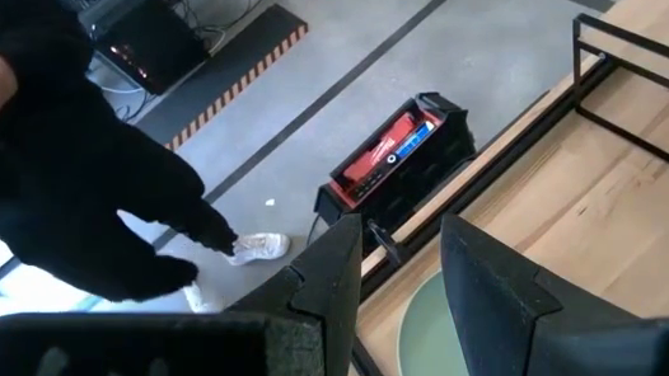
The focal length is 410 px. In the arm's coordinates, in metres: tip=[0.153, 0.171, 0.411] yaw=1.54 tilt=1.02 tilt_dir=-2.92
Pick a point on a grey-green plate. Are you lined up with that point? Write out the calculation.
Grey-green plate: at (430, 353)
Where the gripper would land if lowered vertically: below the image
Offset right in the image ≈ -0.107 m
Offset up in the image ≈ 0.053 m
Image right, in the arm's axes = (cos(yaw), sin(yaw)) = (cos(1.54), sin(1.54)) = (0.031, 1.000)
Image up, in the arm's axes = (-sin(yaw), cos(yaw)) = (-1.000, 0.031)
Move = offset right × image right + offset up × image up = -0.107 × (0.031, 1.000) + 0.053 × (-1.000, 0.031) = (-0.056, -0.105) m
Target = tip + move = (0.153, 0.171) + (-0.056, -0.105) = (0.097, 0.066) m
Length of the move = √((-0.056)² + (-0.105)²) = 0.119 m
Lined up (within 0.02 m)? 0.119 ≥ 0.02, so no
